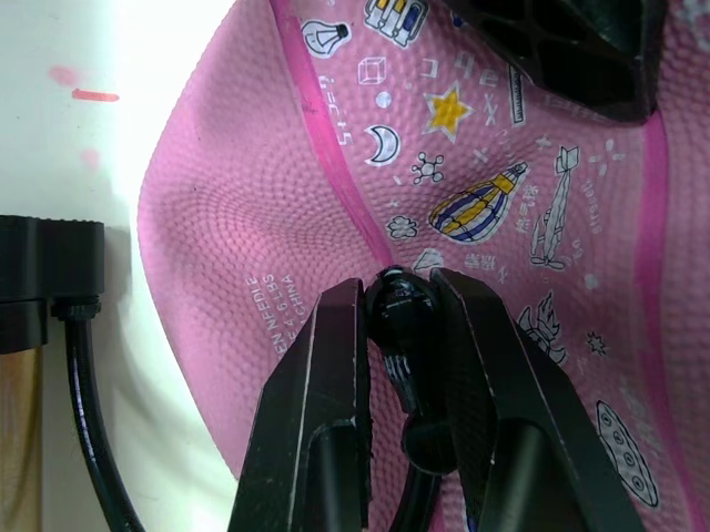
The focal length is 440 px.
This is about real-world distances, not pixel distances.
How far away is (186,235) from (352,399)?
72mm

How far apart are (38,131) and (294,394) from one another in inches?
4.79

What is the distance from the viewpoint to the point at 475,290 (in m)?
0.084

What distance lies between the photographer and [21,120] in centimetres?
12.7

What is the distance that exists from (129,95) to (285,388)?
0.114m

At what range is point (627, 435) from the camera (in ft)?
0.274

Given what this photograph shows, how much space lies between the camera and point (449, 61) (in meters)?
0.081

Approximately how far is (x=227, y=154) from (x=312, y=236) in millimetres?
27

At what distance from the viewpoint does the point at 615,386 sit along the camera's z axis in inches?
3.34

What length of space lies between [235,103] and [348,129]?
0.089 feet

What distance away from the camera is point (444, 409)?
0.295 feet

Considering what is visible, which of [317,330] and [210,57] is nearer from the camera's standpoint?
[317,330]

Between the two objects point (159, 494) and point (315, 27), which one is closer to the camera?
point (315, 27)

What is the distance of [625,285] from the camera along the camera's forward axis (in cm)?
7.9

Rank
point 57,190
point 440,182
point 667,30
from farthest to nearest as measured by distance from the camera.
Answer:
point 57,190 → point 440,182 → point 667,30

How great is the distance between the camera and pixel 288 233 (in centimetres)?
10.7

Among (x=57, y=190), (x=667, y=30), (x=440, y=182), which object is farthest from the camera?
(x=57, y=190)

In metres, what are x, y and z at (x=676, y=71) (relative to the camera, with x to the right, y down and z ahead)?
(0.050, -0.030, 0.067)

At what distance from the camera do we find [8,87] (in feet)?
0.413

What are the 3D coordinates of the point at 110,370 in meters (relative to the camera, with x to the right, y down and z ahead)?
(-0.075, 0.033, 0.131)

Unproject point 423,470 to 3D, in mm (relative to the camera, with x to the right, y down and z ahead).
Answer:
(14, 43, 90)

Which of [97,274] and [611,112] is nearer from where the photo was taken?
[611,112]

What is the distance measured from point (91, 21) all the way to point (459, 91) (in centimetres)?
11.9
